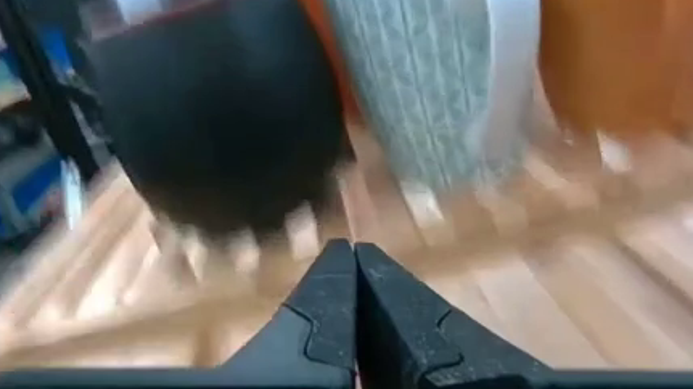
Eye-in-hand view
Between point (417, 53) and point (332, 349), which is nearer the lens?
Point (332, 349), I think.
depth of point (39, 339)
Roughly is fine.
Estimated at 21 cm.
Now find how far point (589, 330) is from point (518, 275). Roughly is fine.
Best guess: 3 cm.
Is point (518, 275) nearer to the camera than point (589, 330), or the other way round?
Point (589, 330) is nearer.
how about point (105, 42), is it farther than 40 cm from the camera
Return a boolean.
False
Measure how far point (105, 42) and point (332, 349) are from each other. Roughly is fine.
Roughly 17 cm.
